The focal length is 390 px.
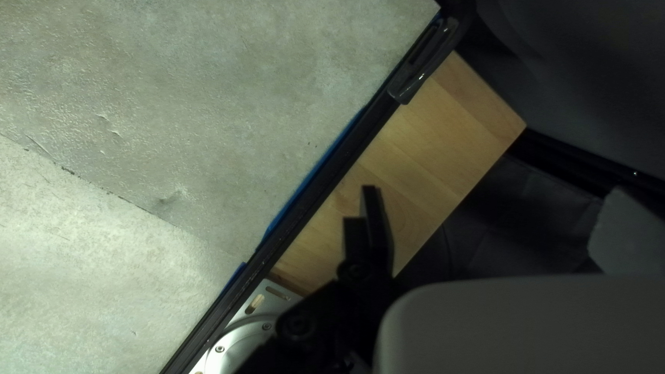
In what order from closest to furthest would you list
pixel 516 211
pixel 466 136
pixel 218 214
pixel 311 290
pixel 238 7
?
pixel 238 7, pixel 218 214, pixel 466 136, pixel 311 290, pixel 516 211

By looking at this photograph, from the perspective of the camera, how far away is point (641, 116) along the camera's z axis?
0.945ft

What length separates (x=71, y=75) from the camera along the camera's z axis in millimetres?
306

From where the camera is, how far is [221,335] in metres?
0.426

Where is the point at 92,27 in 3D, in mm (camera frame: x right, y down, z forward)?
(-184, -122, 297)

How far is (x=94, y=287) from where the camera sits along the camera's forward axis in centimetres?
37.6

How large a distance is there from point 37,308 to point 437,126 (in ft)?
1.395

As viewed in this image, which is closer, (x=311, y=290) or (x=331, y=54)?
(x=331, y=54)

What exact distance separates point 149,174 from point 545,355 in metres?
0.347

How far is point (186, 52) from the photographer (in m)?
0.318

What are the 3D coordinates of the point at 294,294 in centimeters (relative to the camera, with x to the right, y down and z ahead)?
(-4.2, 11.7, 42.6)

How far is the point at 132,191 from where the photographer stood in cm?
34.9

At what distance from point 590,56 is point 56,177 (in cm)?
43.0

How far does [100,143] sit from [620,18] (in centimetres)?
38.5

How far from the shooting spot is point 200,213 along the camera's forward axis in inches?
14.58

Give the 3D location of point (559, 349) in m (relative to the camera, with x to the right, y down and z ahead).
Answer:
(0.039, 0.028, 0.067)

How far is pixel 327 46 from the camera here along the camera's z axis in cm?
33.9

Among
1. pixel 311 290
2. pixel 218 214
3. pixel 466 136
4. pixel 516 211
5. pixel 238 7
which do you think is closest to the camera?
pixel 238 7

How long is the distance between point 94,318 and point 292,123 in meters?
0.278

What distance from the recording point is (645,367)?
0.064 metres

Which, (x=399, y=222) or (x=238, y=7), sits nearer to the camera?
(x=238, y=7)

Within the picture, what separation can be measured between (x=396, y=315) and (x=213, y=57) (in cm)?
30.1
